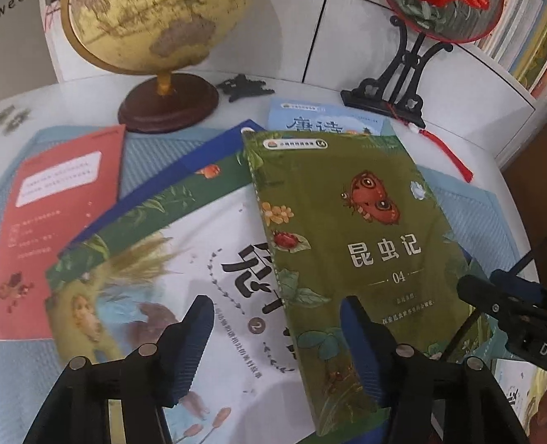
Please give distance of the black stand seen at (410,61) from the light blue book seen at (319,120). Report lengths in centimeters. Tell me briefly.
Estimated: 18.1 centimeters.

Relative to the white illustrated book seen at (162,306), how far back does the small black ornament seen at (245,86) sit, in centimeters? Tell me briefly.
18.8 centimeters more distance.

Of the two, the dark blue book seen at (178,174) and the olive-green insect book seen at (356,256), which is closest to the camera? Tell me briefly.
The olive-green insect book is closest.

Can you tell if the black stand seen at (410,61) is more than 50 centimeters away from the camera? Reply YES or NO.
NO

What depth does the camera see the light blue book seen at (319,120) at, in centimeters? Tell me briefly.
Depth: 27.3 centimeters.

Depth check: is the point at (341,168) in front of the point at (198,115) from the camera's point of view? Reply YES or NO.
YES

